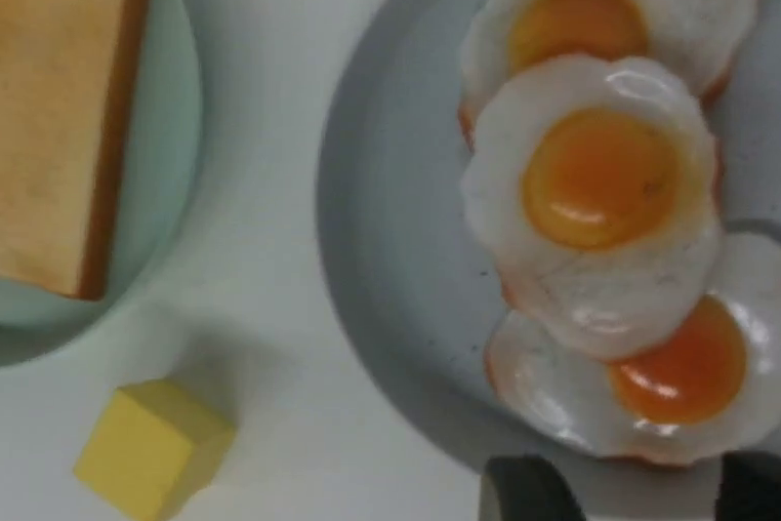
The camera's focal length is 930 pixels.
> Can I get the width of the yolk at (676, 385)?
Options: 7.6 centimeters | 1.4 centimeters | 2.4 centimeters | 4.3 centimeters
2.4 centimeters
> How long is the yolk at (676, 385) in actual size?
Options: 1.3 centimeters | 3.6 centimeters | 0.8 centimeters | 2.2 centimeters
3.6 centimeters
